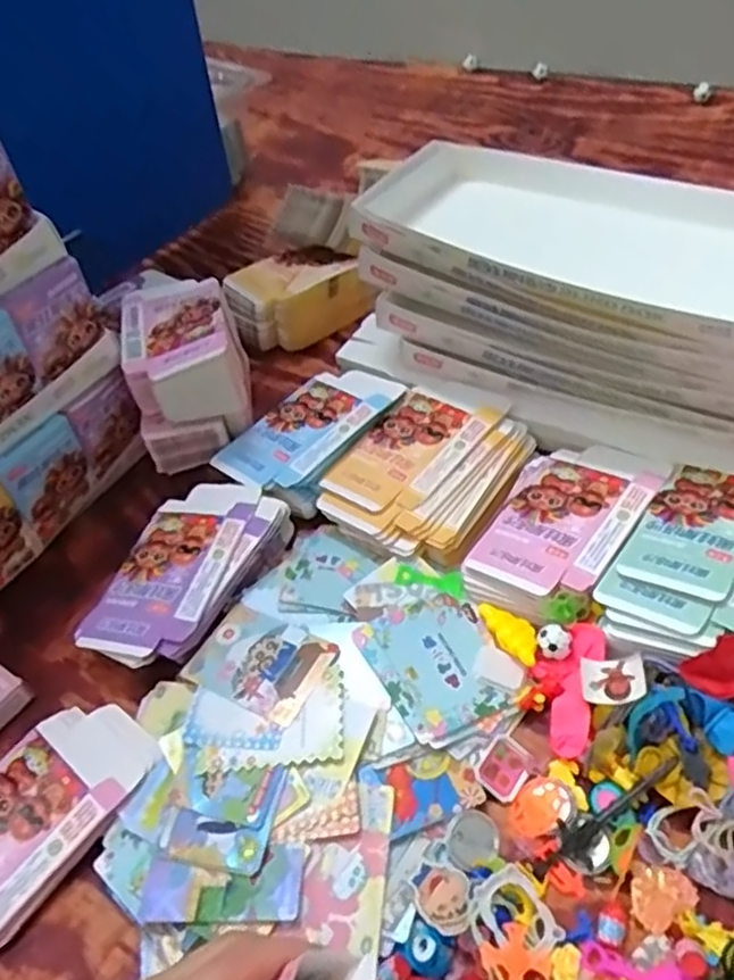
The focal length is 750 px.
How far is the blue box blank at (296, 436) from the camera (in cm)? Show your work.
Opposite edges: (241, 483), (377, 376)
Physical size ≈ 14.0 cm
Size in pixels = √((377 − 241)² + (483 − 376)²) = 173 px
Depth = focal length × physical size ÷ size in pixels = 750 × 14.0 ÷ 173 = 60.7 cm
